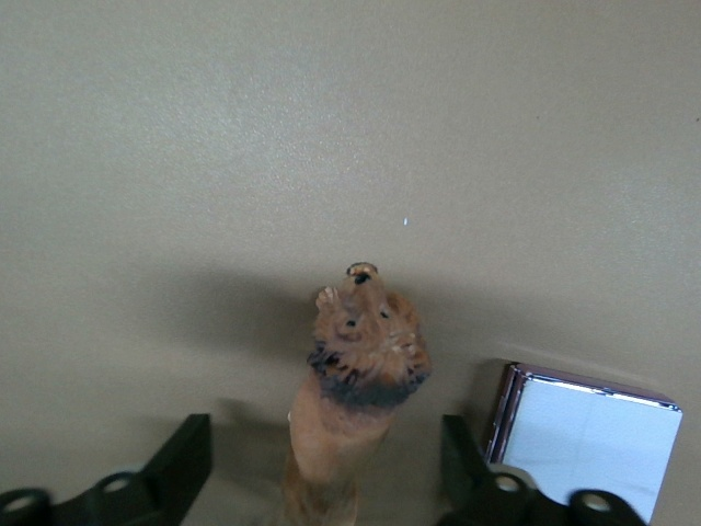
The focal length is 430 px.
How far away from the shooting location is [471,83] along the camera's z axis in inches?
6.49

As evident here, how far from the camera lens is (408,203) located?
168mm

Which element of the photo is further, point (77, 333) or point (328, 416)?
point (77, 333)

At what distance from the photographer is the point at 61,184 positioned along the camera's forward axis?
0.520ft

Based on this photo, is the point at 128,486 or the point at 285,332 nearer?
the point at 128,486

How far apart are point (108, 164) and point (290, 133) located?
0.228ft

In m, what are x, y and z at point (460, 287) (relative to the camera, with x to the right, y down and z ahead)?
(0.043, 0.008, 0.173)

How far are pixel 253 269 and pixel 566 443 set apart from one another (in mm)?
139

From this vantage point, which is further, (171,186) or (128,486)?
(171,186)

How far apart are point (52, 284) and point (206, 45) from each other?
10.8 cm

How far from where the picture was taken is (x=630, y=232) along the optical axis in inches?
6.92

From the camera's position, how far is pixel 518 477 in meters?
0.108

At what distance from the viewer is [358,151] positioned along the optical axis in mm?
165

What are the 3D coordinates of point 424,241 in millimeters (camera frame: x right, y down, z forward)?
(28, -10, 170)

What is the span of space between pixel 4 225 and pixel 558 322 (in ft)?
0.727

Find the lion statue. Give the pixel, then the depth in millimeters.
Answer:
(356, 384), 113 millimeters

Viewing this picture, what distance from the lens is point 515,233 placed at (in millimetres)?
172

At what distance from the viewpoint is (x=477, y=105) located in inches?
6.54
